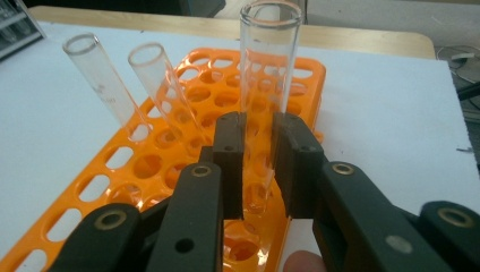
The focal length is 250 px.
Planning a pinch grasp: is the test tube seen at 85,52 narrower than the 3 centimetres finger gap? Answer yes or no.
Yes
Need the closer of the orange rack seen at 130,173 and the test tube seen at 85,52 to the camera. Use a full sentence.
Comparing the orange rack seen at 130,173 and the test tube seen at 85,52, the smaller distance from the camera belongs to the test tube.
